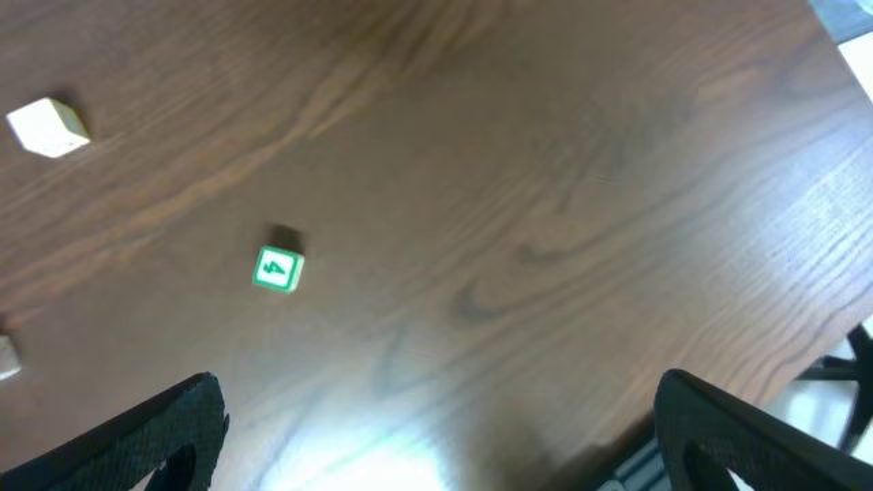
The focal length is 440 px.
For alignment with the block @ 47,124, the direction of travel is left.
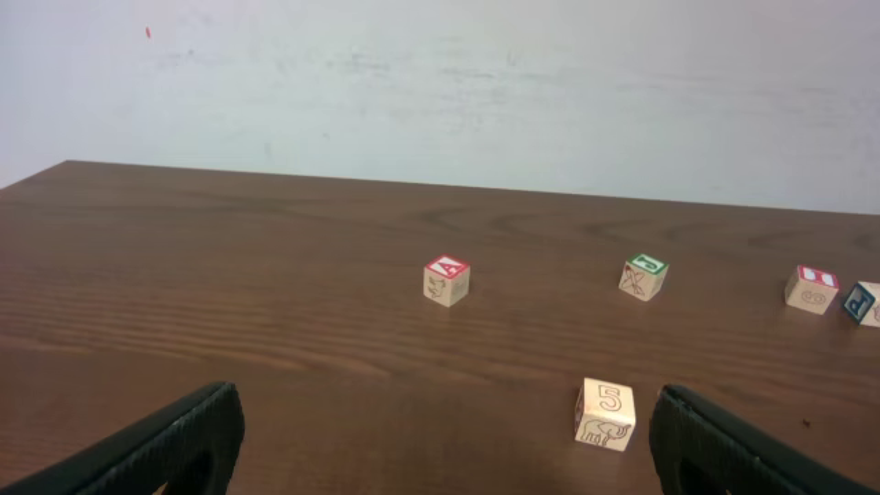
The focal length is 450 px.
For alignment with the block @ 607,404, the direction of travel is right.
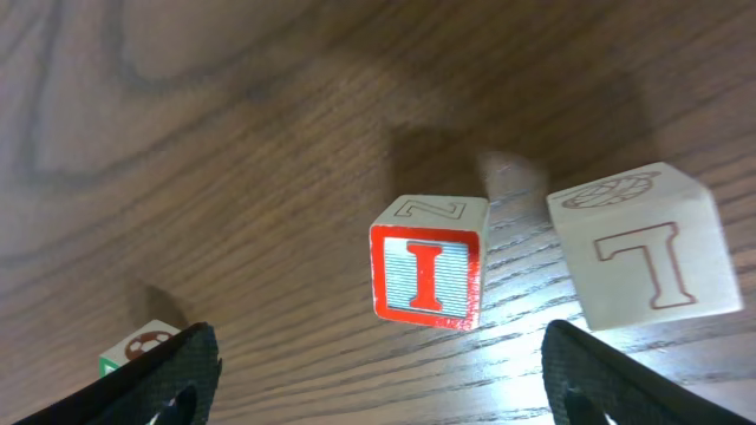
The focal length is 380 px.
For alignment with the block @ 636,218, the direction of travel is right.
